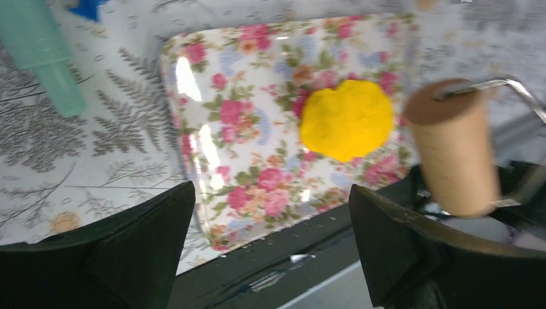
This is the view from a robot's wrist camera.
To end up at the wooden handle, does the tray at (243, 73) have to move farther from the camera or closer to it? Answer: Closer
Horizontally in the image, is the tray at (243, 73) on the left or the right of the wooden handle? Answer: Left
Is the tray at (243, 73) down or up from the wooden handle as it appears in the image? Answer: Up
